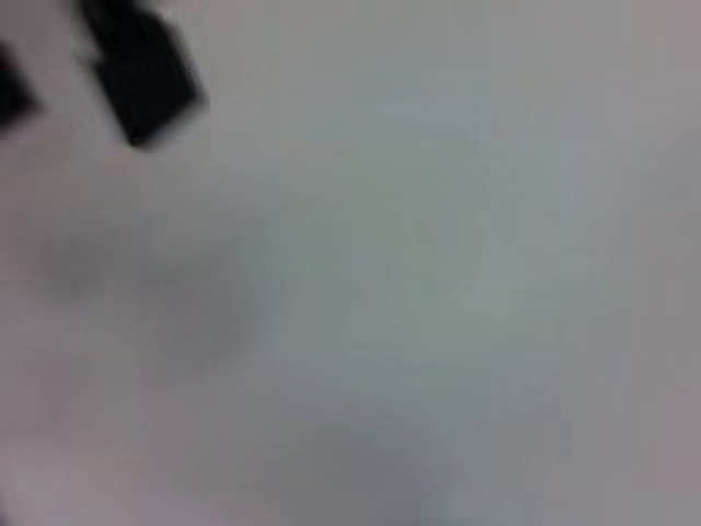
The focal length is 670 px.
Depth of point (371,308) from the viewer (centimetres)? ~22 cm
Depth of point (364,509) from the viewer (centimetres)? ~22 cm
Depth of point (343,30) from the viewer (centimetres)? ~21 cm
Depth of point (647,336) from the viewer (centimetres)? ~21 cm
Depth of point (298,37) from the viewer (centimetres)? ~22 cm
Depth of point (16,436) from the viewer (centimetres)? ~22 cm
